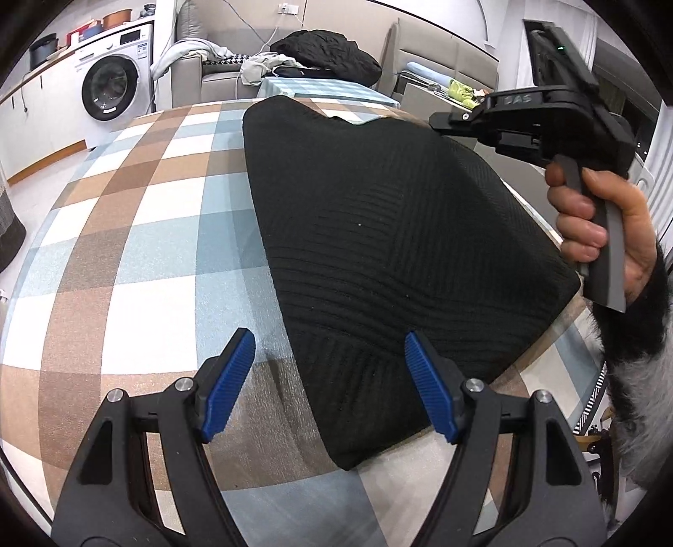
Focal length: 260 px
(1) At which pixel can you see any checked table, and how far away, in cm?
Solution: <126, 252>, 16.4 cm
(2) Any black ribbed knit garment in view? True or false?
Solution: true
